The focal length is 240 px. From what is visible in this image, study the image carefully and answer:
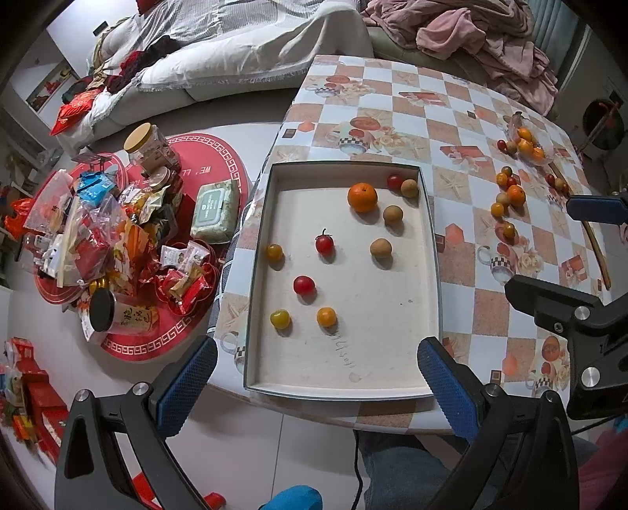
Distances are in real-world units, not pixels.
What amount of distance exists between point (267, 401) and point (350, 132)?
0.422 m

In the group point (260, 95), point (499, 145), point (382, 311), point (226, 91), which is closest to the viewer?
point (382, 311)

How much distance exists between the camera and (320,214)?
0.317 meters

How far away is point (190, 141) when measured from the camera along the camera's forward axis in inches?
26.58

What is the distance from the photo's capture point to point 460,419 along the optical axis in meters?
0.062

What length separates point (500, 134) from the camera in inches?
13.57

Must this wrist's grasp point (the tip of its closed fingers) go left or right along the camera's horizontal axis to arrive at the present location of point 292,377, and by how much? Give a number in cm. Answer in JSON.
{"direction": "left", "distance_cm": 2.7}

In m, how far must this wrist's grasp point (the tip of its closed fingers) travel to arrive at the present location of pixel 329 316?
0.130

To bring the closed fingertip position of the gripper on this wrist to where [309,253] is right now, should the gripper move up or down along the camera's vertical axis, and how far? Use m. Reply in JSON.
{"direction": "up", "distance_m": 0.052}

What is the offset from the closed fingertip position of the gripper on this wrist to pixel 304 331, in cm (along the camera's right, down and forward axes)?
(-1.3, 3.9, 14.1)

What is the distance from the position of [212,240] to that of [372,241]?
364mm

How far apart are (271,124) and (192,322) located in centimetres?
108.9

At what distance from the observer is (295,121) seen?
0.383 m

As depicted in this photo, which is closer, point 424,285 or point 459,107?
point 424,285

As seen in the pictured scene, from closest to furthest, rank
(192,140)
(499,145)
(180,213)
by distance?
(499,145)
(180,213)
(192,140)

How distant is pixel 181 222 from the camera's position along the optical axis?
0.513 metres

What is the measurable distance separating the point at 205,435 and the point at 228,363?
2.685 feet

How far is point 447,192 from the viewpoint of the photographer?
315 millimetres

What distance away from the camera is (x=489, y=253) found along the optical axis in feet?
0.927

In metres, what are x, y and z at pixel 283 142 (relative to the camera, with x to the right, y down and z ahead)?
(-0.055, -0.211, 0.368)

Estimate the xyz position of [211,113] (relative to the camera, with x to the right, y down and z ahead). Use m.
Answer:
(-0.666, -0.986, 1.207)

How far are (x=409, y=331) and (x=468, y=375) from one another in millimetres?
198

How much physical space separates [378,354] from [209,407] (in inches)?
33.58

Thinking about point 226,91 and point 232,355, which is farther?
point 226,91

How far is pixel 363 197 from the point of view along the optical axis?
0.937ft

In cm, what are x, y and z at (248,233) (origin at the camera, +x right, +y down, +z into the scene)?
(-9.4, -4.7, 32.4)

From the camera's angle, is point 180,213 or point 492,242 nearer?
point 492,242
